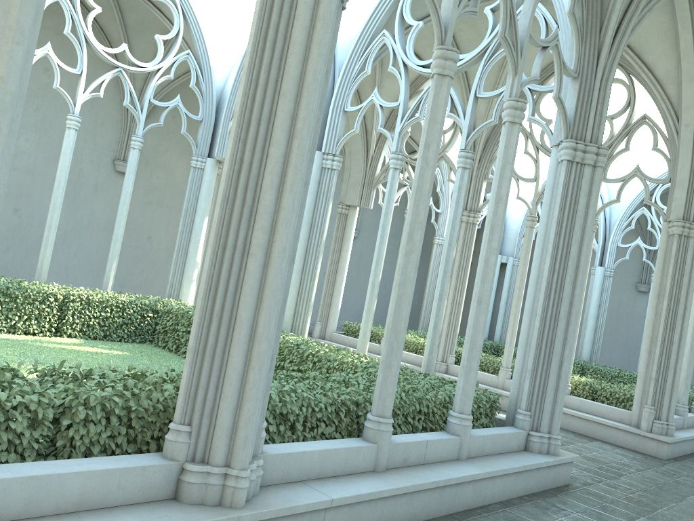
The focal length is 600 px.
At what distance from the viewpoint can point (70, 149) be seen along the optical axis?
11190mm

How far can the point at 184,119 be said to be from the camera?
1284 centimetres

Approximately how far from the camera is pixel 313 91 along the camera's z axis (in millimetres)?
3890

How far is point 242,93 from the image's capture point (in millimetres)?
3857

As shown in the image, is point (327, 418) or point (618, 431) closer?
point (327, 418)

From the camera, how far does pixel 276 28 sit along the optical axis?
154 inches

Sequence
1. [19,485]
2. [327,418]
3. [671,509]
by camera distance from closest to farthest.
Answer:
1. [19,485]
2. [327,418]
3. [671,509]

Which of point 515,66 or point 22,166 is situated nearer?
point 515,66

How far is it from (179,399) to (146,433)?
46cm

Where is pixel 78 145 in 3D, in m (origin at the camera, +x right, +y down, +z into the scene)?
(-6.87, -2.94, 15.37)

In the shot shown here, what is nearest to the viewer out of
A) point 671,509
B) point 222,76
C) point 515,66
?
point 515,66

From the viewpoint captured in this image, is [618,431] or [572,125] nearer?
[572,125]

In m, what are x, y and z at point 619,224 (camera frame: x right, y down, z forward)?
(8.95, -1.17, 19.77)

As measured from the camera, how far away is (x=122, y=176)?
16.3 meters

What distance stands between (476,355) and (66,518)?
4039 mm

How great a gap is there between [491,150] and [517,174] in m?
0.90

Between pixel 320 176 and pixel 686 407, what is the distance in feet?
27.5

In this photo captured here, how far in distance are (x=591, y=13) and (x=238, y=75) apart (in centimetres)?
763

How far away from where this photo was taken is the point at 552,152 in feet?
24.9

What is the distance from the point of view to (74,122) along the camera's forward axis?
11169mm

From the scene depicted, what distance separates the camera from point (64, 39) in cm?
1488

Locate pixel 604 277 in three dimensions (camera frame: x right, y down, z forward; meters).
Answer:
(8.47, 0.57, 19.80)

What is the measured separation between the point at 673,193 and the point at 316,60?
9143mm
